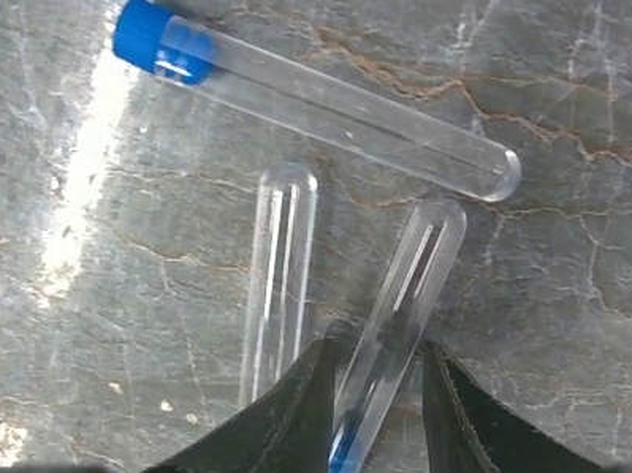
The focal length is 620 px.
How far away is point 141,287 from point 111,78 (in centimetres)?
4.8

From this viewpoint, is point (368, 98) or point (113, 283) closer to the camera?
point (368, 98)

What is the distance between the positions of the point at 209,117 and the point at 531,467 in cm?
9.8

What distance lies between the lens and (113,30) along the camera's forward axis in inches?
5.27

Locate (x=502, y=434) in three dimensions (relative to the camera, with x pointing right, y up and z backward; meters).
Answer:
(0.026, -0.028, -0.084)

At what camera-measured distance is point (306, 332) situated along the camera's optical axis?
0.496 feet

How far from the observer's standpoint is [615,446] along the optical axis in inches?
6.01

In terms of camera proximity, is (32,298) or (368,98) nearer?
(368,98)

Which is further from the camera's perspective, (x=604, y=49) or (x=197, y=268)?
(x=197, y=268)

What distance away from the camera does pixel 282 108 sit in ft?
0.419

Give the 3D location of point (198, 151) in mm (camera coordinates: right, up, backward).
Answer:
(-25, 18, -140)

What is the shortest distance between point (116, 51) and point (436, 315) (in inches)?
3.49

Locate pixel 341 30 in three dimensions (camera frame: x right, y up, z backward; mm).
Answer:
(5, 42, -128)

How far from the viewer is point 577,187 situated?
0.435 feet

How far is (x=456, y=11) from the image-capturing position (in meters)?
0.125

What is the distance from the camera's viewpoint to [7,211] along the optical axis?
5.89 inches

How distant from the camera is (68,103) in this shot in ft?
0.459

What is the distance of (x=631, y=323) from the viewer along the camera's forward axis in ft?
0.463

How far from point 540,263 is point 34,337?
4.91 inches

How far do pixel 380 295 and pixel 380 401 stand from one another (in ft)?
0.097

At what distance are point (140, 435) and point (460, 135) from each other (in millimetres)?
113
